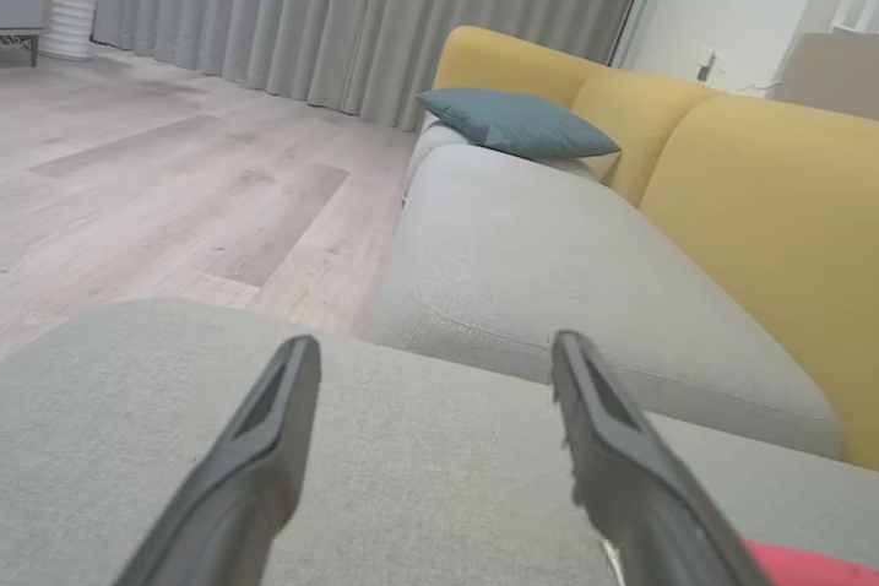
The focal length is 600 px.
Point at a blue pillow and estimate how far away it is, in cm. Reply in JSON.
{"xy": [519, 123], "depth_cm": 168.8}
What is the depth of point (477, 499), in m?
0.33
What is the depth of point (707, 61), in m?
2.19
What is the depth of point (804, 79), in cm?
160.8
